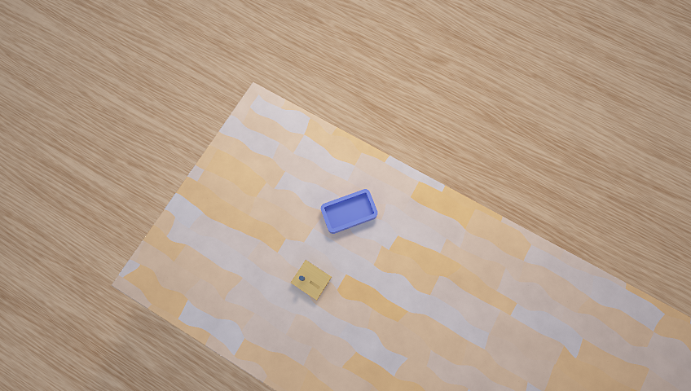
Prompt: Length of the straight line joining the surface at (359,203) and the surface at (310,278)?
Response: 7.5 inches

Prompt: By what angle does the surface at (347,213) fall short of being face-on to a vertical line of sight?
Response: 0°

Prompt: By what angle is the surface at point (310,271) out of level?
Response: 0°

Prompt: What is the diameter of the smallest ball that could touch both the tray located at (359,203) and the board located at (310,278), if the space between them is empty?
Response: 3.0 inches

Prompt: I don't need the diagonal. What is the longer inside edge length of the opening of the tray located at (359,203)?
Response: 3.8 inches

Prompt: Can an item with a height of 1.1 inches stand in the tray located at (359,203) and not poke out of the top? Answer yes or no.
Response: no

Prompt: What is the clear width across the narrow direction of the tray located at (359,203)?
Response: 2.0 inches

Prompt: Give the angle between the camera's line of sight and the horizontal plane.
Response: 76°

